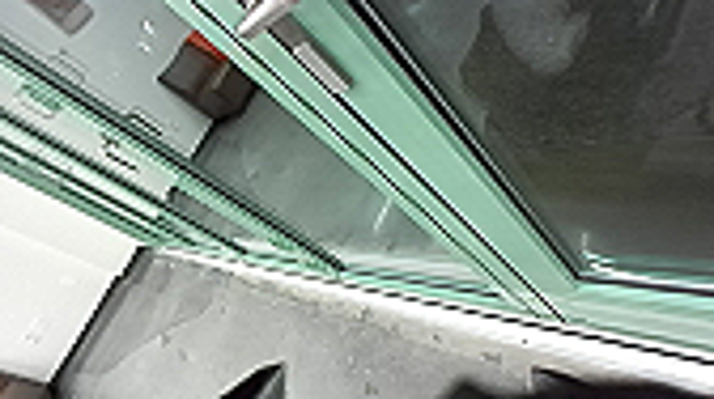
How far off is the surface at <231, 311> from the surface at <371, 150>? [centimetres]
186.0 cm
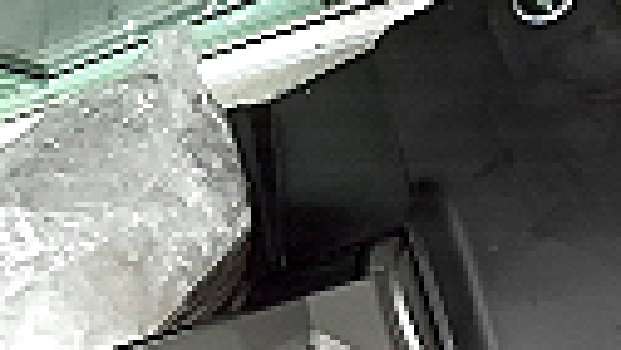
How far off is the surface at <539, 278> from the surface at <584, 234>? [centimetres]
5.2 cm
